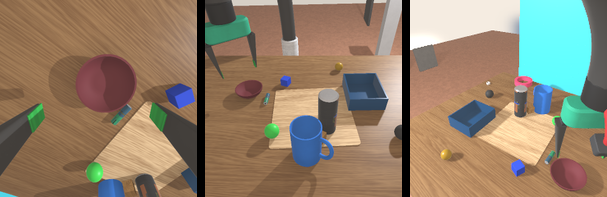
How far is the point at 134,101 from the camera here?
0.228 m

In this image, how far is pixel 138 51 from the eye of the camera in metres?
0.188

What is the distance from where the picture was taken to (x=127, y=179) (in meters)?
0.336

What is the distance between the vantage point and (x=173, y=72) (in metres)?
0.205

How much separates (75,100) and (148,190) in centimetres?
29.5

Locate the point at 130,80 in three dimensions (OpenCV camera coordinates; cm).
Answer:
(5.4, -3.0, 19.0)

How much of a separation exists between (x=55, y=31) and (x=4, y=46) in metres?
0.088

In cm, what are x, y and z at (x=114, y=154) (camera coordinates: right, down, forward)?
(4.1, 14.4, 28.8)

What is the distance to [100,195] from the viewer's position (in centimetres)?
31.1

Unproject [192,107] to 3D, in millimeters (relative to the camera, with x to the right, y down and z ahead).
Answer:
(200, 18, 237)

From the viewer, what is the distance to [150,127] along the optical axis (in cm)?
25.4

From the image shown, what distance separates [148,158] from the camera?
29.9 centimetres

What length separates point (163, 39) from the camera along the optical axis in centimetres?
18.2

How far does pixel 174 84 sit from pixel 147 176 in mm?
265

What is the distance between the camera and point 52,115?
23.6 centimetres

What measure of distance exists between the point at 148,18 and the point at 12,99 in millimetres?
279

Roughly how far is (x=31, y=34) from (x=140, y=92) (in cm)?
21.2
